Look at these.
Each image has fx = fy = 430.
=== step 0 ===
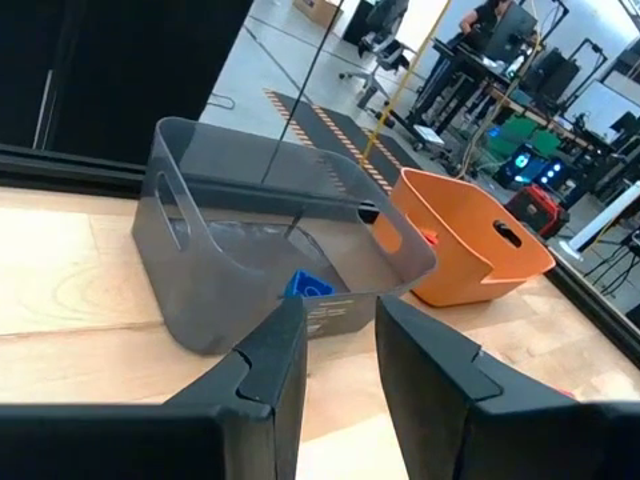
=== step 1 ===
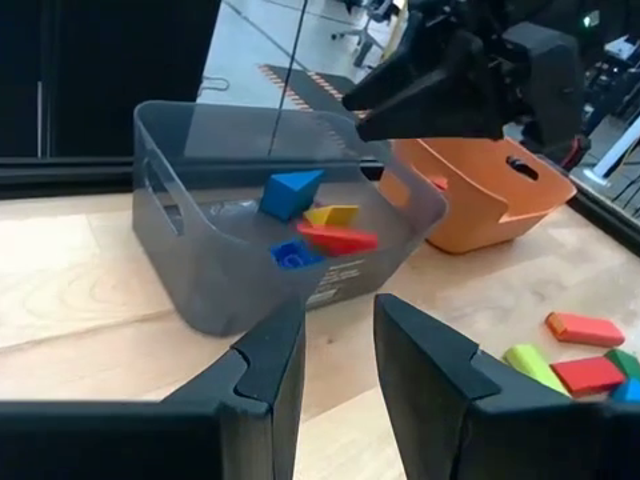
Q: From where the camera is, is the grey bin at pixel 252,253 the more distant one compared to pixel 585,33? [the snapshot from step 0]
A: No
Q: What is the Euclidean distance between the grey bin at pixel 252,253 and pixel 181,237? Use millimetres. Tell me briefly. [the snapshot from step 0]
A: Looks like 122 millimeters.
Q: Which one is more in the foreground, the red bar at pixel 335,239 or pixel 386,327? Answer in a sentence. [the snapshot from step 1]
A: That would be pixel 386,327.
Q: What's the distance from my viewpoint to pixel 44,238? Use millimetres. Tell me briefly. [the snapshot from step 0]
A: 259 millimeters, roughly.
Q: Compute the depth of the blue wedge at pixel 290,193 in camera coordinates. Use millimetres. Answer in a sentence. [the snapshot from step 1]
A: The blue wedge at pixel 290,193 sits about 354 millimeters away.
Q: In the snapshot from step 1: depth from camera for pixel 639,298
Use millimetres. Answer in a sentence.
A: Its depth is about 531 millimeters.
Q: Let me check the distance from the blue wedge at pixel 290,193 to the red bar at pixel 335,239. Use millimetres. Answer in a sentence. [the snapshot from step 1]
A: I'd say 54 millimeters.
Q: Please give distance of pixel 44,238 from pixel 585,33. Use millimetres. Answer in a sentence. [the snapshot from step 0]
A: It comes to 5232 millimeters.
